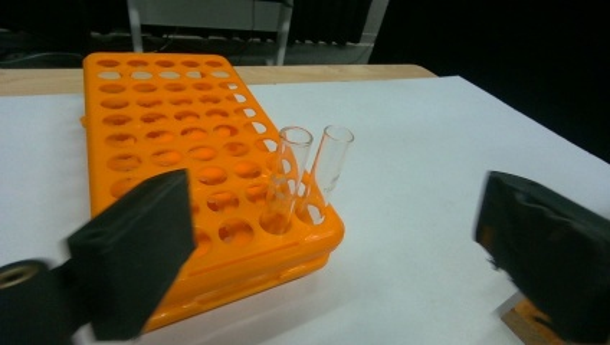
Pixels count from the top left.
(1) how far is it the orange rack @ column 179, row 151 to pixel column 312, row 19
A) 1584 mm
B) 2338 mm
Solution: B
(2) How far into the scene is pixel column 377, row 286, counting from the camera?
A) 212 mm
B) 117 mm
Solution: A
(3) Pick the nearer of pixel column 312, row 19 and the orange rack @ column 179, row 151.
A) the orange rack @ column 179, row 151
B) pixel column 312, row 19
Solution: A
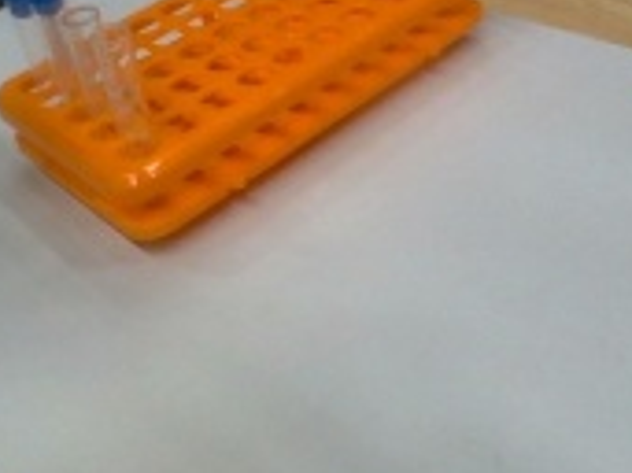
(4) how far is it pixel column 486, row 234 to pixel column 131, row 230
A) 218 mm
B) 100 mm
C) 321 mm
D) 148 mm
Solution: D
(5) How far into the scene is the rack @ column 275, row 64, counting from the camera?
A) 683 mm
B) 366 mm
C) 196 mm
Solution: B
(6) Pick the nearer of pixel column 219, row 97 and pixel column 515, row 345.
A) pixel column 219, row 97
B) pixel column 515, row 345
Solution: B
